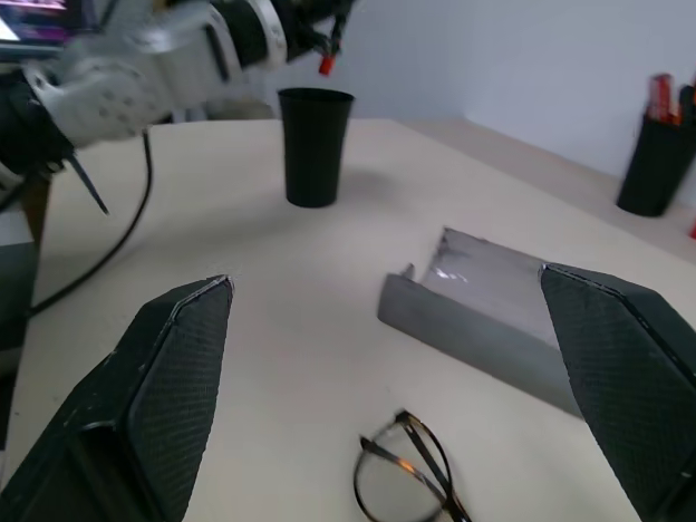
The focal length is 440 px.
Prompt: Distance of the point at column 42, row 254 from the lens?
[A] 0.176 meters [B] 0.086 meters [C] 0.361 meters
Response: [C]

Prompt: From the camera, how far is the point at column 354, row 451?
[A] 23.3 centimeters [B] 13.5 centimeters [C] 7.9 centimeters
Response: [A]

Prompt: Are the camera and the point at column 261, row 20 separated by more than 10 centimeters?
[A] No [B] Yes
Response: [B]

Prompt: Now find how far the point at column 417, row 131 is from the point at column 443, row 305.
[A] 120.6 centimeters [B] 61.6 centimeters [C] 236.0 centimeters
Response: [B]

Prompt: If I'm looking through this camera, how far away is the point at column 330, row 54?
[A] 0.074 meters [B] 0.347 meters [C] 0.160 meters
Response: [B]

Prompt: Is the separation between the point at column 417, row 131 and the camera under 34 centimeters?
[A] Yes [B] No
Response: [B]

